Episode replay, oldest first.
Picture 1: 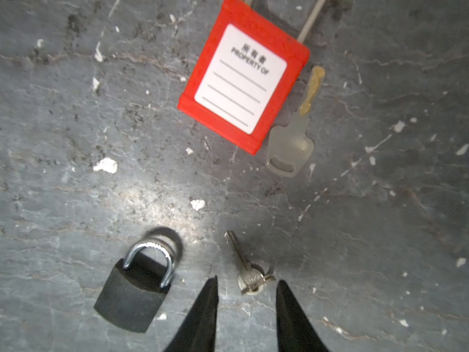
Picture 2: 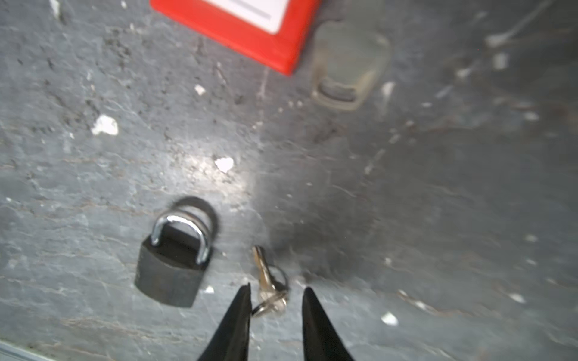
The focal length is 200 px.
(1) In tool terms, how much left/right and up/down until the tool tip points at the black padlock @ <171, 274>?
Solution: 4.8 cm to the left, 0.8 cm up.
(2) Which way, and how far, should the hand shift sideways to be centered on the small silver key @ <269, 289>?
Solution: 0.2 cm to the left.
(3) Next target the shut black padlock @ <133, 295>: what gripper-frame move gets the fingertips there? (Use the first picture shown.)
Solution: 5.9 cm to the left, 1.4 cm down, 0.6 cm forward.
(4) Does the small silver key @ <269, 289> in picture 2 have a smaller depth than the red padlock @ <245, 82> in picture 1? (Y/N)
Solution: N.
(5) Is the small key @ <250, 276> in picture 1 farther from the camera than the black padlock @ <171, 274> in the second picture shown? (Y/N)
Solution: Y.
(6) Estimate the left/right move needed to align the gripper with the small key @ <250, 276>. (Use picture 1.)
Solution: 0.4 cm to the right.
